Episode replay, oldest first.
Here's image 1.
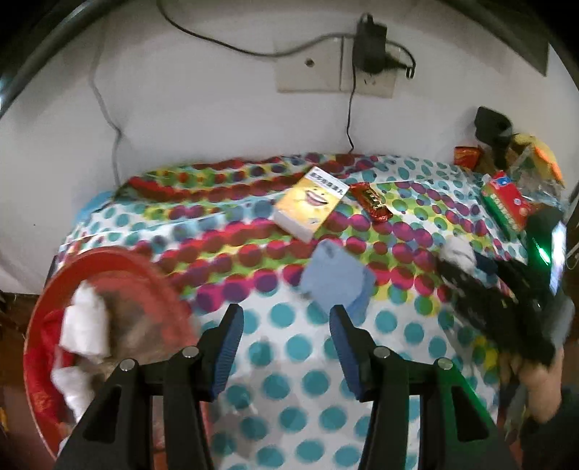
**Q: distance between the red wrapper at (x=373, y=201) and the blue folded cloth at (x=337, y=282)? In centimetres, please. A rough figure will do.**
I get 13cm.

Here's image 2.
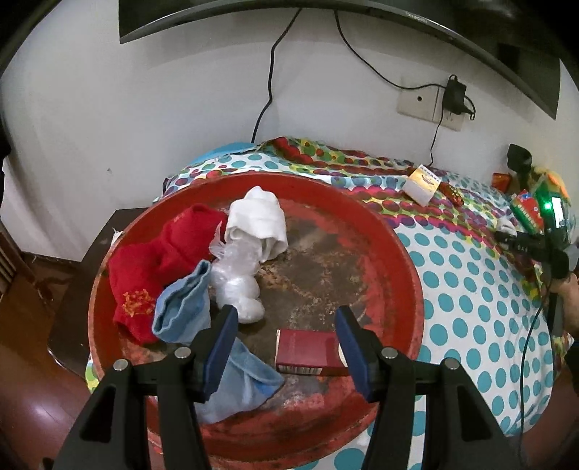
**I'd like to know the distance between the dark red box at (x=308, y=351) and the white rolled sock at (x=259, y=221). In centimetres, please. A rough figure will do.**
The distance is about 13cm.

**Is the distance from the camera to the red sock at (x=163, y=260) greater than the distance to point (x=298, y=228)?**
no

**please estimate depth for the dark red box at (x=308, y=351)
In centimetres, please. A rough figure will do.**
15cm, roughly.

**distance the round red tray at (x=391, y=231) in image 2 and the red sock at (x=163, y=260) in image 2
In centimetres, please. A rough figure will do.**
I get 24cm.

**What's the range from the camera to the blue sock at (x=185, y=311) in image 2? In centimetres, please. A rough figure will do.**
About 14cm from the camera.

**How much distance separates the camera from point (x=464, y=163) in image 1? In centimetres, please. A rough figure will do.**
That's 33cm.

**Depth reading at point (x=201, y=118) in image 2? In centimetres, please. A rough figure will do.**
It's about 38cm away.

